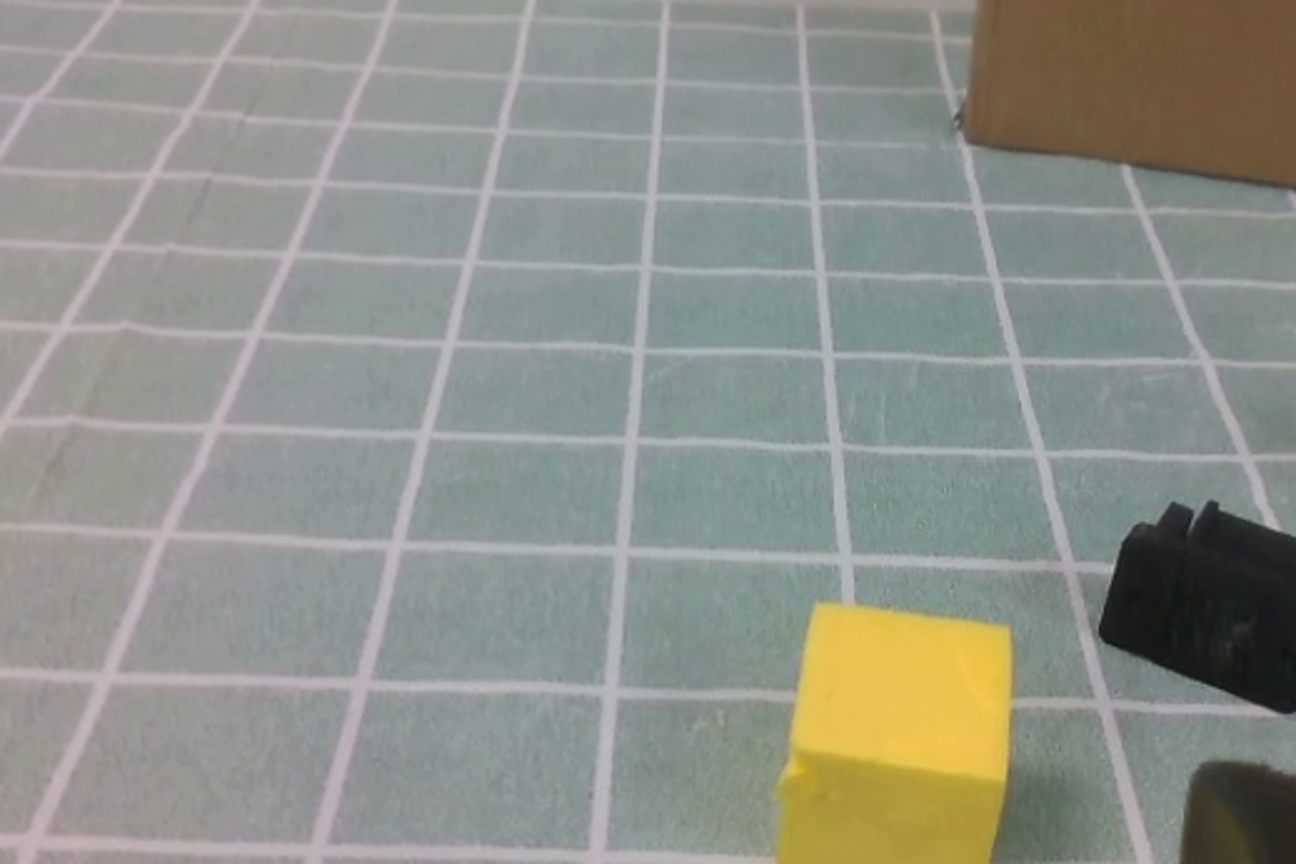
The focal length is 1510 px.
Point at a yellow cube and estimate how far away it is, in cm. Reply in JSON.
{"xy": [890, 795], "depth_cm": 24.3}
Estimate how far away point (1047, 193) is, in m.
0.458
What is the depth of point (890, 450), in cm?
35.8
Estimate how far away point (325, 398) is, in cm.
36.6
